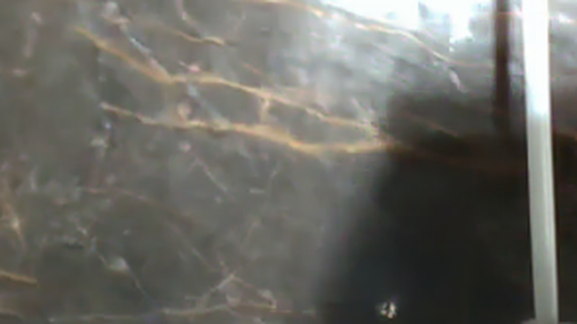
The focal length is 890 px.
Say the depth of point (491,75).

Approximately 29.6 centimeters

Point (10,14): more than 47 centimeters from the lens or not? Return a boolean.

False

What is the distance between the camera and point (464,167)?

Approximately 30.4 centimeters

Could you check if point (377,12) is closer to the camera than 20 centimeters? Return a boolean.

False

What distance separates point (55,163) from the camera?

Approximately 33.0 centimeters

distance point (10,14) and point (32,95)

Approximately 2.8 centimeters

Let me know the depth of point (205,97).

Approximately 31.6 centimeters

Distance of point (32,95) from the lens?

Approximately 32.7 centimeters

